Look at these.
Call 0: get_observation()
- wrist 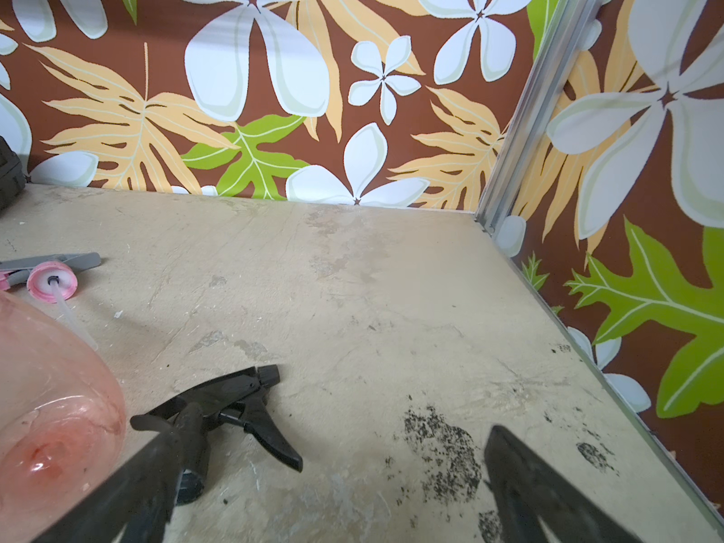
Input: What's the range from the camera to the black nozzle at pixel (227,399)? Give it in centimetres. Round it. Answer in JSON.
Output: {"estimate_cm": 19}
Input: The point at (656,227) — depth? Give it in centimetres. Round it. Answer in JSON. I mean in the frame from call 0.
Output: {"estimate_cm": 31}
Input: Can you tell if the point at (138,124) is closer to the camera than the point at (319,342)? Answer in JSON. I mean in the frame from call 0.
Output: {"estimate": false}
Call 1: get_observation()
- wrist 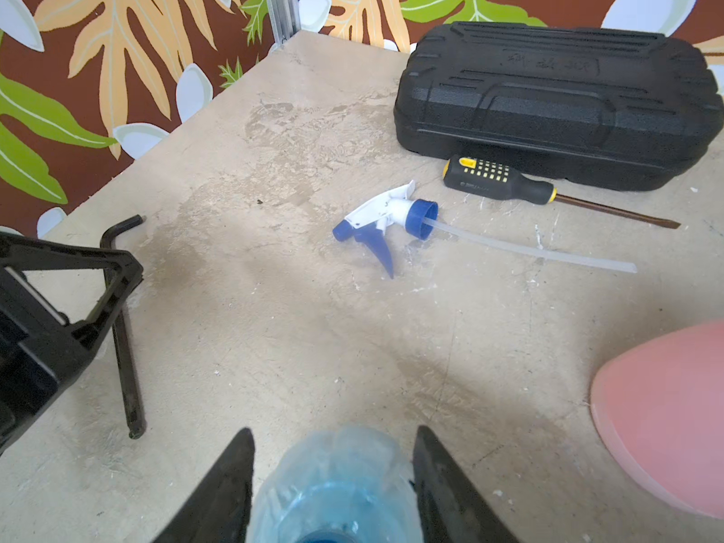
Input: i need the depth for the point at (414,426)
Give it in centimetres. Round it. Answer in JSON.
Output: {"estimate_cm": 21}
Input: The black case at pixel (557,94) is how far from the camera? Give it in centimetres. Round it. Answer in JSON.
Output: {"estimate_cm": 27}
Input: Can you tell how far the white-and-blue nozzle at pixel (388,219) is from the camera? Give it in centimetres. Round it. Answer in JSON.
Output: {"estimate_cm": 28}
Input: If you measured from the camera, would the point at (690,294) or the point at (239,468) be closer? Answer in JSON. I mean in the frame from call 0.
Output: {"estimate": "point at (239,468)"}
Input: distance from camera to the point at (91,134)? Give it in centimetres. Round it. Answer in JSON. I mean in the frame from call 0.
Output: {"estimate_cm": 39}
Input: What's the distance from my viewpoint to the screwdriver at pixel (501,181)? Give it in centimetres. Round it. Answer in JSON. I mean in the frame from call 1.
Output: {"estimate_cm": 28}
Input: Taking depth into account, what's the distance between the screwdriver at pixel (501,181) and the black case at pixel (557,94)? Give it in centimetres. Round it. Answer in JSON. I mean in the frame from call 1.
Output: {"estimate_cm": 7}
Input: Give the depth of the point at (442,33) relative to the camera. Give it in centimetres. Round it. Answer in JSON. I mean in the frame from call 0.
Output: {"estimate_cm": 39}
